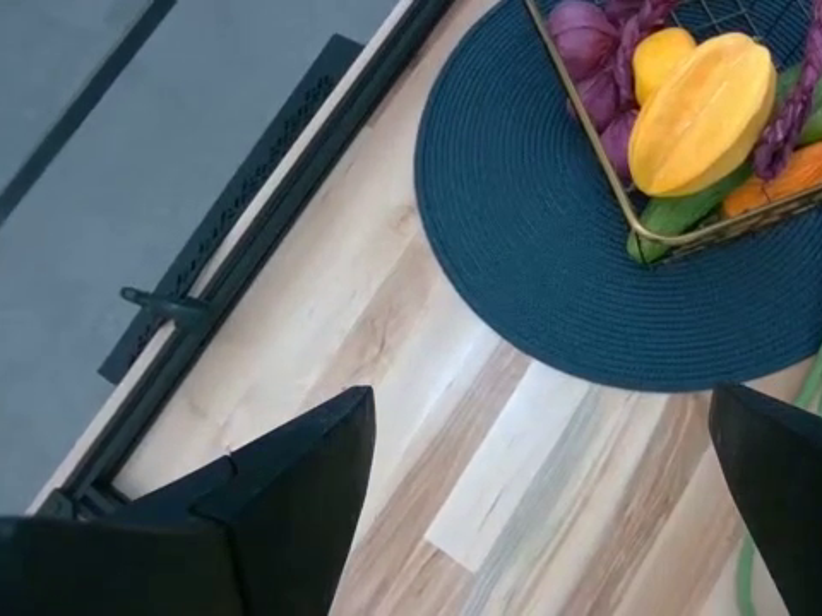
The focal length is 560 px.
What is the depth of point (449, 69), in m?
0.46
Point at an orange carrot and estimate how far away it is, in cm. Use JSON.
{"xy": [816, 165], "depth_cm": 35.7}
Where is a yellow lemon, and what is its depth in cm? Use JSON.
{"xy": [660, 60], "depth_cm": 34.4}
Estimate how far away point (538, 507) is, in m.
0.38
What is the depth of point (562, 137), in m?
0.43
